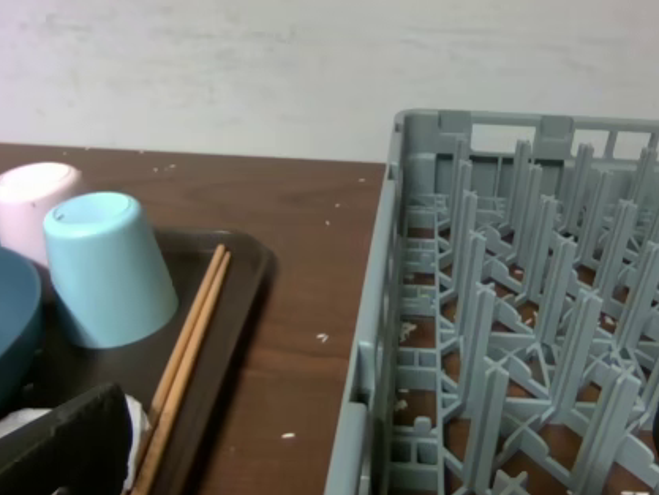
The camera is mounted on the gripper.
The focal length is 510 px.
[request] Based on this photo, what's the distance between pixel [583, 332] and pixel [564, 76] in mm?
[reply] About 370 mm.
[request] Pixel [155, 451] is how far from the camera in mm?
[reply] About 278 mm.
[request] Say how far pixel [155, 451] is from pixel [410, 293]. Answer in mm.
[reply] About 192 mm.
[request] Let me know the depth of pixel [15, 64]. Answer in mm.
[reply] About 631 mm.
[request] Which one is more in the foreground, pixel [410, 293] or pixel [103, 464]?
[reply] Pixel [103, 464].
